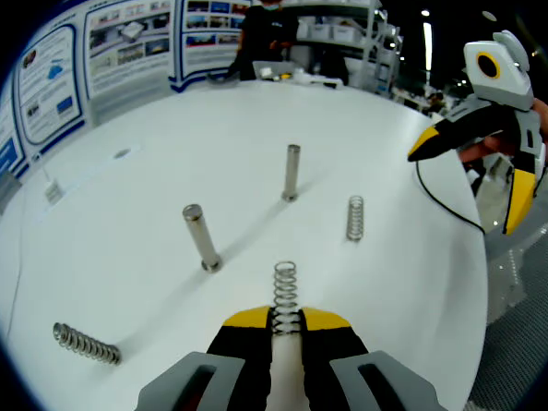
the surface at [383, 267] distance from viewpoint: 14 centimeters
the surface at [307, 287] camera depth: 13 centimeters
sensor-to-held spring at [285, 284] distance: 13 centimeters
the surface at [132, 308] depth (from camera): 10 centimeters
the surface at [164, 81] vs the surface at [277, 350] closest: the surface at [277, 350]
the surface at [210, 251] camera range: 12 centimeters
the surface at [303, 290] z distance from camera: 13 centimeters
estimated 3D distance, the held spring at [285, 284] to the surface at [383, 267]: 9 centimeters
